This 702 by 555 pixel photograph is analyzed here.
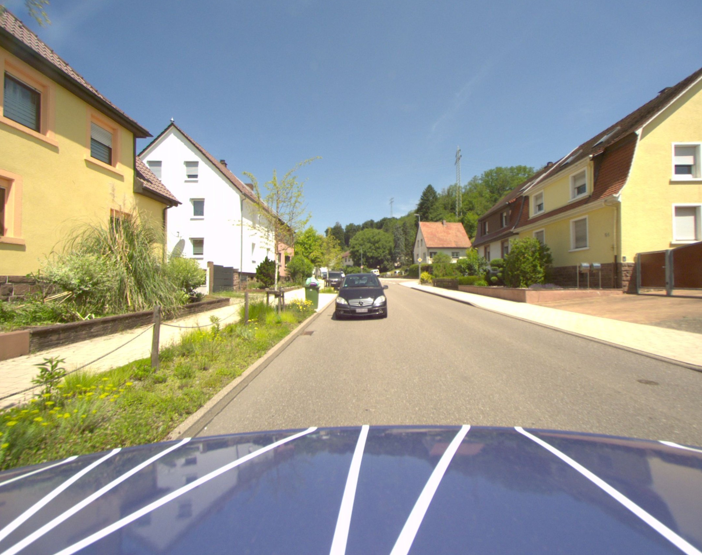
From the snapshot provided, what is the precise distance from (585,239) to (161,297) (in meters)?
18.4

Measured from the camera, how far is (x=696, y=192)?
38.5 ft

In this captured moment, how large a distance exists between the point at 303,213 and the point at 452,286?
54.0 feet

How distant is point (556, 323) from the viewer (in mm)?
8456

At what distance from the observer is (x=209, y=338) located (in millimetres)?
6467

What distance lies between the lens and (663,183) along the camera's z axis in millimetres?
11802

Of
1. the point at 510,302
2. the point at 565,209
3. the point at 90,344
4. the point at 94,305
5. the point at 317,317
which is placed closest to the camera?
the point at 90,344

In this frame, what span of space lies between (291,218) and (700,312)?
40.1 ft

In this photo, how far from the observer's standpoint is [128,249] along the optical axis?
890 cm

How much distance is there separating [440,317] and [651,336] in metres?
5.61

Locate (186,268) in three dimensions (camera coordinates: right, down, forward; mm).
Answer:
(-5871, -334, 11107)

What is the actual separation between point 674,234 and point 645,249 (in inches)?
52.7

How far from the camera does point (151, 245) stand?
29.7ft

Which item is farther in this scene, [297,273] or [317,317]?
[297,273]

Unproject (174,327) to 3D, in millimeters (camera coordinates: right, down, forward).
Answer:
(-5001, 1422, 8824)

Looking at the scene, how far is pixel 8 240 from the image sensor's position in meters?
7.81

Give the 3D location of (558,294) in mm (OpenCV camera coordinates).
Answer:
(8749, 689, 11987)

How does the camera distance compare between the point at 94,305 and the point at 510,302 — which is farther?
the point at 510,302

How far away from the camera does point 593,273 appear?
1219 centimetres

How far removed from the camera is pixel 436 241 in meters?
55.3

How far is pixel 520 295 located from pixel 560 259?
5862 millimetres

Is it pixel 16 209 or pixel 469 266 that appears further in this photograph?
pixel 469 266

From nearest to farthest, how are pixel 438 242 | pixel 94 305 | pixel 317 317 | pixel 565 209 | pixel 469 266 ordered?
pixel 94 305
pixel 317 317
pixel 565 209
pixel 469 266
pixel 438 242
